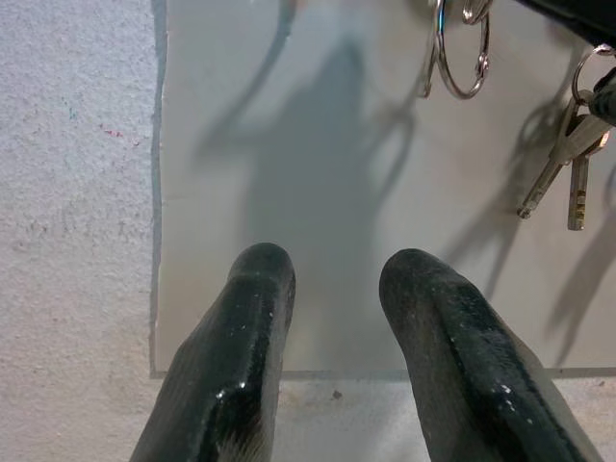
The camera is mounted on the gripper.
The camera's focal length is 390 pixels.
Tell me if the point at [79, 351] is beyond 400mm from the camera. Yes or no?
no
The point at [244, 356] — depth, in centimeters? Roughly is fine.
6cm
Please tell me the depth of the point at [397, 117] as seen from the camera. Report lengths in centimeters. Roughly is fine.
17cm
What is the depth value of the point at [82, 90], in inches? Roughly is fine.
6in
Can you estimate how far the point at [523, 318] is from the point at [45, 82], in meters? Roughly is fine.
0.26m
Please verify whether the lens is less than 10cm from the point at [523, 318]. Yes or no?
no
